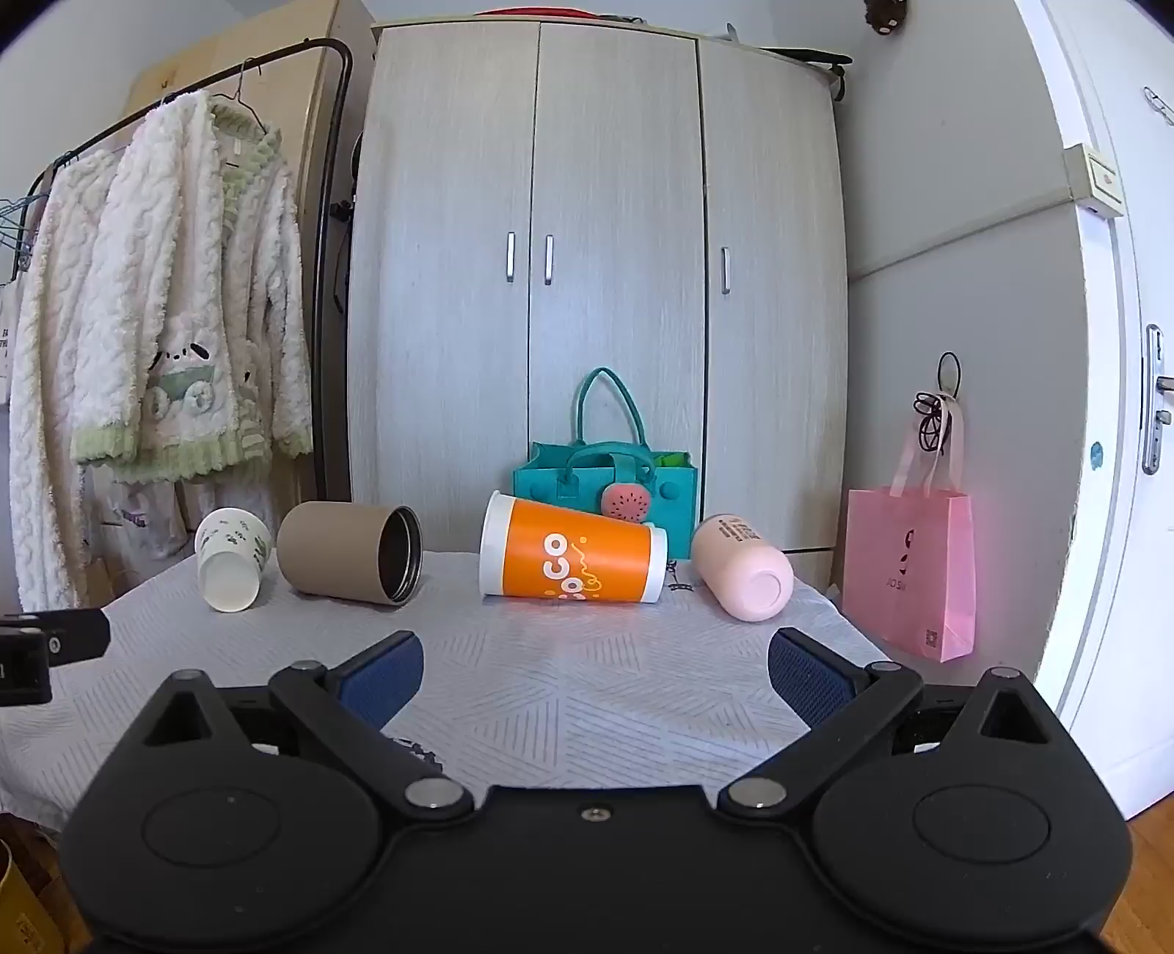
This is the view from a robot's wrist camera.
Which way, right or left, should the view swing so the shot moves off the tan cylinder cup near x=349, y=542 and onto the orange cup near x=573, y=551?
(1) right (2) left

1

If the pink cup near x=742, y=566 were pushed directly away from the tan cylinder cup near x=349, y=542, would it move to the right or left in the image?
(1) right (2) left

1

